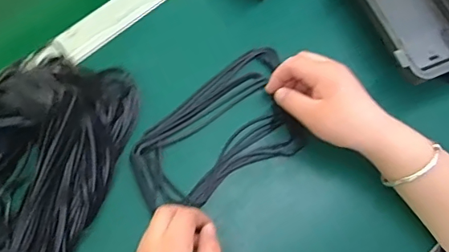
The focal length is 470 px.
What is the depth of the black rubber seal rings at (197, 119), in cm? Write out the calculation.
Edges: (145, 204), (295, 119)
Real size ≈ 18.0 cm
Size in the image = √((295 − 145)² + (204 − 119)²) = 172 px
Depth = focal length × real size ÷ size in the image = 470 × 18.0 ÷ 172 = 49.2 cm
